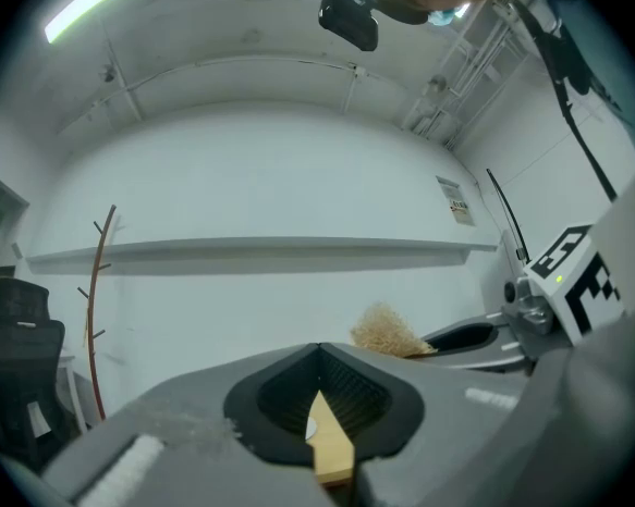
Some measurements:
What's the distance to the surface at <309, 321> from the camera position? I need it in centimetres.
82.7 centimeters

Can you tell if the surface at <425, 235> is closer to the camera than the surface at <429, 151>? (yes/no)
yes

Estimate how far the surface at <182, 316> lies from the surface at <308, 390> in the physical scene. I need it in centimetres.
98.6 centimeters

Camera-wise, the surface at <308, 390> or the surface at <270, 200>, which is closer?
the surface at <308, 390>

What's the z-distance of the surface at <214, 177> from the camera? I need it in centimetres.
83.4 centimeters

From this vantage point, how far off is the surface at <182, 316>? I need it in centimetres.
70.1 centimeters

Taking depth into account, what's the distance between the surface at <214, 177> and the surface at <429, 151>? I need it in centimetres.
200.1 centimeters

